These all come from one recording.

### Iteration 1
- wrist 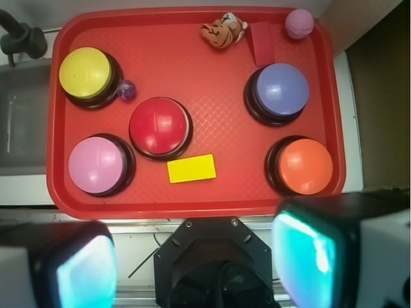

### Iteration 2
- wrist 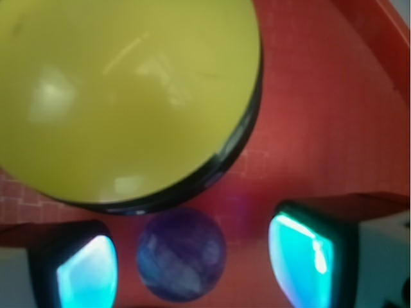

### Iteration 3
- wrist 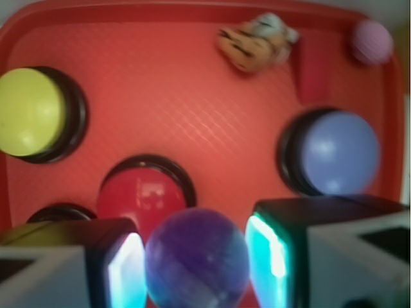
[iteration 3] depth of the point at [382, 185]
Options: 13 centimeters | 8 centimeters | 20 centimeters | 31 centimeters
20 centimeters
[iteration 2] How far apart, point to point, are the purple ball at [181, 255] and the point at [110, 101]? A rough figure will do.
4 centimeters
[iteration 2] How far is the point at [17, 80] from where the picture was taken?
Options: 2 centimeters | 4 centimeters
4 centimeters
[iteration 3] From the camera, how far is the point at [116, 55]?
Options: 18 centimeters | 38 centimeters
18 centimeters
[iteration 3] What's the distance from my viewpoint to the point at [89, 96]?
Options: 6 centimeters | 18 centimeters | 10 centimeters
18 centimeters
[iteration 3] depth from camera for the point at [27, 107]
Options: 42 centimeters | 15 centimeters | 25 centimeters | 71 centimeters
15 centimeters
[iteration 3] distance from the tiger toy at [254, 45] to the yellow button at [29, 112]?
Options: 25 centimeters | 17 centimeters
17 centimeters
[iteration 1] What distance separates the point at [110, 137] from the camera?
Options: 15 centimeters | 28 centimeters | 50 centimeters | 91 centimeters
28 centimeters
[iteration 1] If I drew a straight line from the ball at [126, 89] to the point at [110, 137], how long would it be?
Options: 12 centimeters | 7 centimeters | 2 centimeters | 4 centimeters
7 centimeters
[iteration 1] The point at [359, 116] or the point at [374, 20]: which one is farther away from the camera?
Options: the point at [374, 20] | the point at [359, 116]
the point at [359, 116]
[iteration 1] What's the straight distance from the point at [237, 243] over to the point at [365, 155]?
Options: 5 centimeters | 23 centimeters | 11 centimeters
23 centimeters
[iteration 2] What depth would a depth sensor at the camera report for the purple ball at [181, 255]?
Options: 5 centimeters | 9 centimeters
5 centimeters
